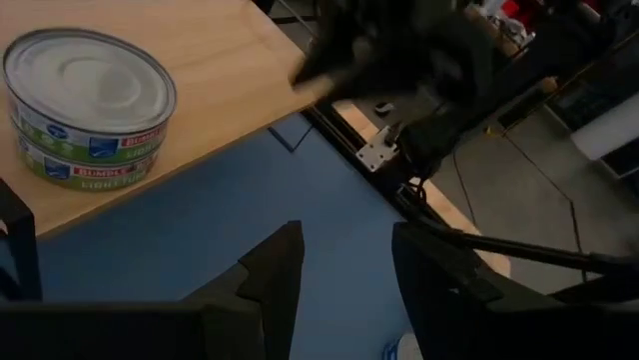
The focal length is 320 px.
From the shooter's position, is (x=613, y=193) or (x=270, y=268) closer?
(x=270, y=268)

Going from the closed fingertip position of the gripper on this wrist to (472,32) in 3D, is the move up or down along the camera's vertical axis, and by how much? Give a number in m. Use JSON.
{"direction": "up", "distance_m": 0.113}

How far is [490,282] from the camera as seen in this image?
66 mm

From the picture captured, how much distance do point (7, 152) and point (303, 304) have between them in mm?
329

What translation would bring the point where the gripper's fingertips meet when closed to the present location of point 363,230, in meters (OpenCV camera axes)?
(0.062, 0.063, 0.448)

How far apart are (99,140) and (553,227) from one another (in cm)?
401.0

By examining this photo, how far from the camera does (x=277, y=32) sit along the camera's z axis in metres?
0.484

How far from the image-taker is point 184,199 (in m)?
0.415

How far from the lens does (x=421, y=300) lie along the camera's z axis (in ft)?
0.274

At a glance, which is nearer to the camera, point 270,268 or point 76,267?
point 270,268

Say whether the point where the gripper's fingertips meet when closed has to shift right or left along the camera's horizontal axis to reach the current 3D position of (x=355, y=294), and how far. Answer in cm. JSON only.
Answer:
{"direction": "right", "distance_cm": 4.0}

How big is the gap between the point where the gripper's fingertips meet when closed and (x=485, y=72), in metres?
0.170

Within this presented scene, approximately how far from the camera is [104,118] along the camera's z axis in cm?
18.5

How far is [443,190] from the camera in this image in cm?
263.2

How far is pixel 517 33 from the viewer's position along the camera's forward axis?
2.128 meters

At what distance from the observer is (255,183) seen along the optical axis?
0.491m

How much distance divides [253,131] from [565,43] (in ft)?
1.475

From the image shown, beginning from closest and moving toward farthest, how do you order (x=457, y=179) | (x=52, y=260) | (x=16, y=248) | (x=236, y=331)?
1. (x=236, y=331)
2. (x=16, y=248)
3. (x=52, y=260)
4. (x=457, y=179)

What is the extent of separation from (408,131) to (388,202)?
14.8 centimetres

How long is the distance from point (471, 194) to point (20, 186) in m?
3.001

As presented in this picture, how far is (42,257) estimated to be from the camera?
11.98 inches

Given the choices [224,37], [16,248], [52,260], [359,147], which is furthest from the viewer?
[359,147]

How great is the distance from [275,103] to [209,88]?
0.256 feet

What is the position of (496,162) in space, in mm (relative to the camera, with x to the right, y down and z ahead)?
(1896, -222, 3484)

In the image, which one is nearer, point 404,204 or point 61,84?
point 61,84

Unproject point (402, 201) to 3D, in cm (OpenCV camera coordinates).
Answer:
(16.0, 3.6, 63.9)

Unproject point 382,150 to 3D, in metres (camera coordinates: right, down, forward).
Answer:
(0.131, -0.070, 0.696)
